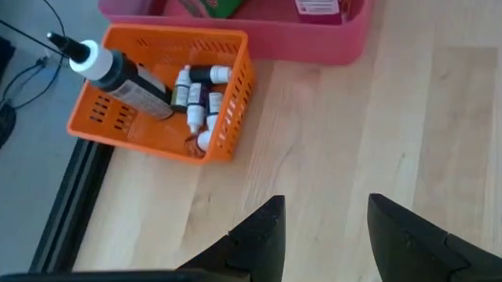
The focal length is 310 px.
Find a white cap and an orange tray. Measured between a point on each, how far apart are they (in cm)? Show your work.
White cap: pixel (93, 68), depth ≈ 23.0 cm
Orange tray: pixel (164, 48), depth ≈ 29.7 cm
Difference in the image plane ≈ 4.5 cm
Depth difference = 29.7 - 23.0 = 6.7 cm
Straight-line distance = sqrt(difference in the image plane^2 + depth difference^2) = sqrt(4.5^2 + 6.7^2) = 8.1 cm
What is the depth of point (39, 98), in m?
1.638
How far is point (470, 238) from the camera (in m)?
0.217
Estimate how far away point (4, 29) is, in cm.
188.0
